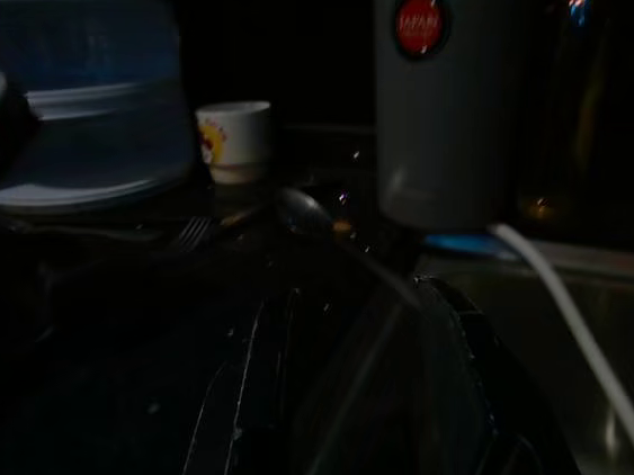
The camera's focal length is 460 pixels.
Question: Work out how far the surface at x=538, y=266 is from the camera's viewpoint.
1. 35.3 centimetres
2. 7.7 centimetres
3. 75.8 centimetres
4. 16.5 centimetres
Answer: 1

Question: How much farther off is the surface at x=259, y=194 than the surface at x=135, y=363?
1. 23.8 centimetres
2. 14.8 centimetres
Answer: 1

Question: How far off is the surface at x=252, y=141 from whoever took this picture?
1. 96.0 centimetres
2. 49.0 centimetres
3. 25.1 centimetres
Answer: 2

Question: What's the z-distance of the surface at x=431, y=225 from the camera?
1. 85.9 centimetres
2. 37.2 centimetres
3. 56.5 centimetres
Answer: 2

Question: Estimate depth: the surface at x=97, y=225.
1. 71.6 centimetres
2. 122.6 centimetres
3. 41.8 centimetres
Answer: 3

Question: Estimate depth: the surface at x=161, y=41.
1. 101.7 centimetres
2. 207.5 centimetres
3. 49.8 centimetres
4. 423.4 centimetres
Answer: 3

